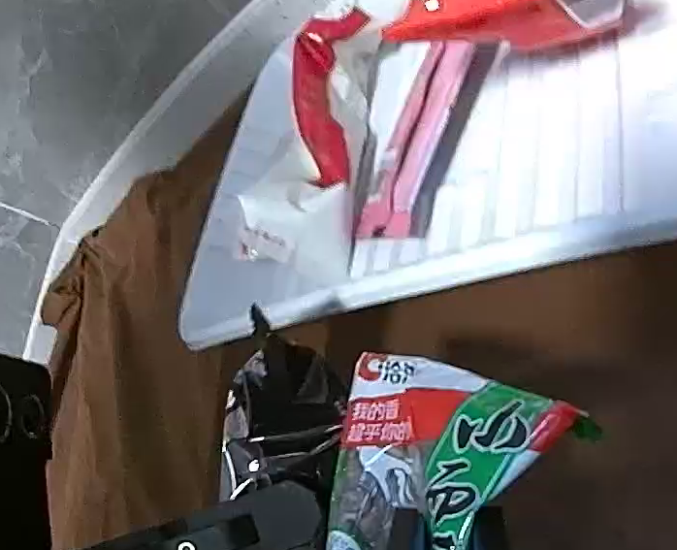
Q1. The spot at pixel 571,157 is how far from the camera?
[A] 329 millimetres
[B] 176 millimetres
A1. B

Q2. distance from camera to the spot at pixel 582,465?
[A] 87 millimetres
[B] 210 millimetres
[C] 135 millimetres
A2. C

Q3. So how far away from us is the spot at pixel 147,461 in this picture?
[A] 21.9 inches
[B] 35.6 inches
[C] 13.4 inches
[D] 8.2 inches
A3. C

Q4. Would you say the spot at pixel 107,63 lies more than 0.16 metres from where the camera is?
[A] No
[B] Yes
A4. B

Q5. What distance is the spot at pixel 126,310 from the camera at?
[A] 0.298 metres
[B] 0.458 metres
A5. B

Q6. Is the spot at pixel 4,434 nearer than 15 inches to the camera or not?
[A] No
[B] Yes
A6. B

